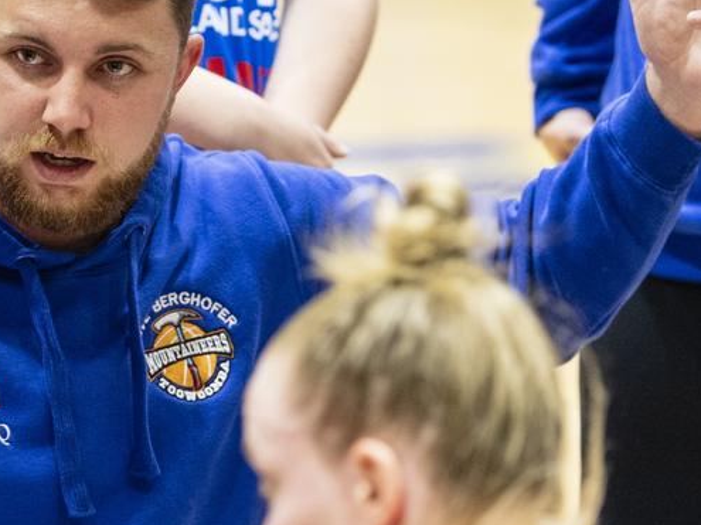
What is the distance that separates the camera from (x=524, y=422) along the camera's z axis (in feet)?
9.82

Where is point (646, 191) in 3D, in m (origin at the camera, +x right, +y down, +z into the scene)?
(0.30, -0.07, 4.52)

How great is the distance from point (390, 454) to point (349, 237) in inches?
63.0

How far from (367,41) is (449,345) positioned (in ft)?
8.01

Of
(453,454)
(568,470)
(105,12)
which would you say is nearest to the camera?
(453,454)

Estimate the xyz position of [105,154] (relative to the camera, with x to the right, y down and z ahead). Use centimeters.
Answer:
(-24, -11, 446)

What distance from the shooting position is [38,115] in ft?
14.5

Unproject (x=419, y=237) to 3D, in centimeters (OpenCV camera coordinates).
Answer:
(5, -2, 319)

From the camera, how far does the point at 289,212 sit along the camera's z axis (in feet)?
15.9

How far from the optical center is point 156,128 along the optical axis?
4540 millimetres

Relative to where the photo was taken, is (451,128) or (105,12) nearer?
(105,12)

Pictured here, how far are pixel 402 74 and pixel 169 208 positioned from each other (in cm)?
1507

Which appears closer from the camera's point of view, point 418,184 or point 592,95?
point 418,184

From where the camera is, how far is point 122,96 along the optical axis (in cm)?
446

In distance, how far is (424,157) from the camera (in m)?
15.4

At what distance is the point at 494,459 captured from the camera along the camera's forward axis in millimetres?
2979

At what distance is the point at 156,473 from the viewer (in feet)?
14.9

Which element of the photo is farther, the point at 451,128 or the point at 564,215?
the point at 451,128

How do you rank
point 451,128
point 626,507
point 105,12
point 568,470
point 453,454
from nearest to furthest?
point 453,454, point 105,12, point 626,507, point 568,470, point 451,128

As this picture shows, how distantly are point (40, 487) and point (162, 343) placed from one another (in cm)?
26

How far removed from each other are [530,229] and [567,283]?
0.10 metres

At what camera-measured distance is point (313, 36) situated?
5.37 m

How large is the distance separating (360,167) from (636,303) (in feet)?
30.8
